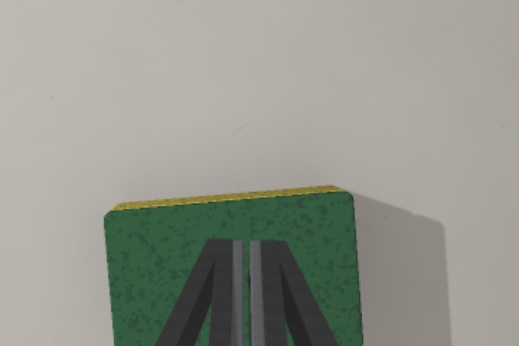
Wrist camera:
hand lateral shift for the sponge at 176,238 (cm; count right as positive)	-3
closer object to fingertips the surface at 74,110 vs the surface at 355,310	surface at 355,310
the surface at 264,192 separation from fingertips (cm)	14
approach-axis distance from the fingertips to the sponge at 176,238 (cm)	9
